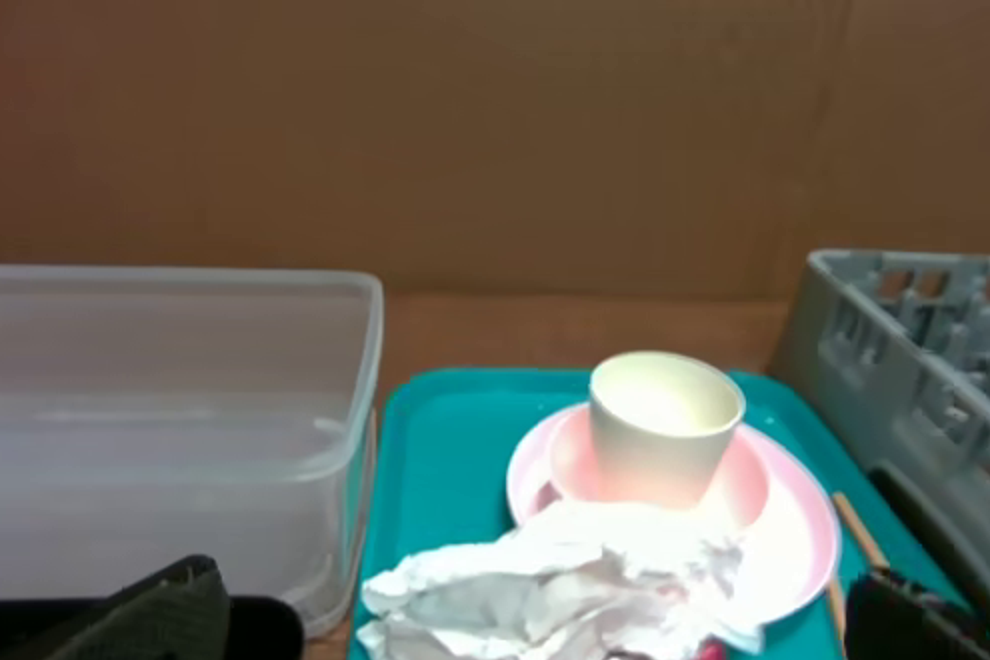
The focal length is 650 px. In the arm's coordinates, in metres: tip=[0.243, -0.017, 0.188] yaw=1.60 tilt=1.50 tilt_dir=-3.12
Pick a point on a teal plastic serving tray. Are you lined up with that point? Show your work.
Teal plastic serving tray: pixel (461, 417)
Where the gripper would land if lowered straight down: below the picture
Error right in the picture ≈ -0.037 m
Error up in the picture ≈ 0.310 m
Picture right, in the arm's axes = (cos(yaw), sin(yaw)) = (cos(1.60), sin(1.60)) = (-0.029, 1.000)
Picture up, in the arm's axes = (-sin(yaw), cos(yaw)) = (-1.000, -0.029)
Move = error right * picture right + error up * picture up = -0.037 * (-0.029, 1.000) + 0.310 * (-1.000, -0.029) = (-0.309, -0.046) m
Goal = tip + move = (0.243, -0.017) + (-0.309, -0.046) = (-0.066, -0.063) m
Distance to move = sqrt((-0.309)^2 + (-0.046)^2) = 0.312 m
Lined up (within 0.02 m)? 0.312 >= 0.02, so no
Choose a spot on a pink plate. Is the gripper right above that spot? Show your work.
Pink plate: pixel (793, 533)
Where the gripper would land if lowered straight down: below the picture
Error right in the picture ≈ 0.161 m
Error up in the picture ≈ 0.203 m
Picture right, in the arm's axes = (cos(yaw), sin(yaw)) = (cos(1.60), sin(1.60)) = (-0.029, 1.000)
Picture up, in the arm's axes = (-sin(yaw), cos(yaw)) = (-1.000, -0.029)
Move = error right * picture right + error up * picture up = 0.161 * (-0.029, 1.000) + 0.203 * (-1.000, -0.029) = (-0.208, 0.155) m
Goal = tip + move = (0.243, -0.017) + (-0.208, 0.155) = (0.035, 0.138) m
Distance to move = sqrt((-0.208)^2 + 0.155^2) = 0.259 m
Lined up (within 0.02 m)? 0.259 >= 0.02, so no
